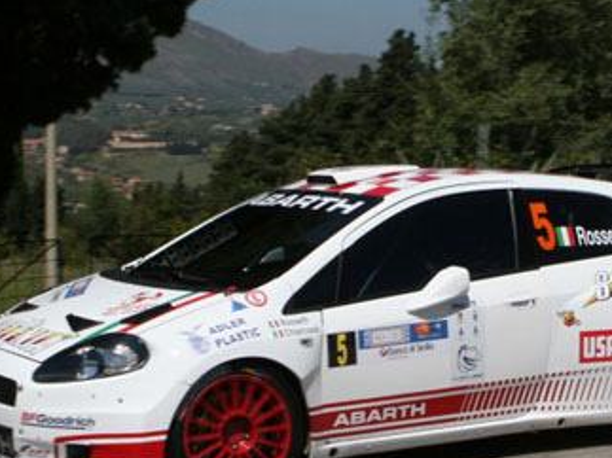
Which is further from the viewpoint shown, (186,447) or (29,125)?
(29,125)

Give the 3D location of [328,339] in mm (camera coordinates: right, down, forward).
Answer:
(114, 554, 6908)

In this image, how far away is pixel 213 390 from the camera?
659 cm

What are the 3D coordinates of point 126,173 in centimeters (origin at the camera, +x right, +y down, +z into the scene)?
(-621, -194, 4760)

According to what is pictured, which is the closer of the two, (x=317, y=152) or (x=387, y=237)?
(x=387, y=237)

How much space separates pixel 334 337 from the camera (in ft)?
22.7

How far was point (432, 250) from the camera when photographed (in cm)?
741

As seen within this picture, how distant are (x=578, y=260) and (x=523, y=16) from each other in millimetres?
13001

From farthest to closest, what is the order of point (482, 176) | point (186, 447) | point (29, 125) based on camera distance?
1. point (29, 125)
2. point (482, 176)
3. point (186, 447)

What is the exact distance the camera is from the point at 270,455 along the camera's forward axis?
6.76 meters

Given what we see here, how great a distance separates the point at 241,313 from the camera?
22.2 feet

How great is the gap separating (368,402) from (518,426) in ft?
3.35

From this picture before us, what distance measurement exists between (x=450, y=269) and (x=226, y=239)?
1.43m

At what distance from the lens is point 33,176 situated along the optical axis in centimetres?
5046

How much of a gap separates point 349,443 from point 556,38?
1459cm

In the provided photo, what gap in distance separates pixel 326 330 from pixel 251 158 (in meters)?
39.1

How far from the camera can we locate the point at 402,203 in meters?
7.46

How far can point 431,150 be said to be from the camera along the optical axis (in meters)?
16.8

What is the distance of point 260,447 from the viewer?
265 inches

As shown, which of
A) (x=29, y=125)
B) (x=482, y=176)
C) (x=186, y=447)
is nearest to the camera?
(x=186, y=447)

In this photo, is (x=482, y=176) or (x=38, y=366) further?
(x=482, y=176)

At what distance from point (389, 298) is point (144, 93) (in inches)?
2680

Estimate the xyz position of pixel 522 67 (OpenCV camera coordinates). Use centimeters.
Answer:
(324, -243, 2051)
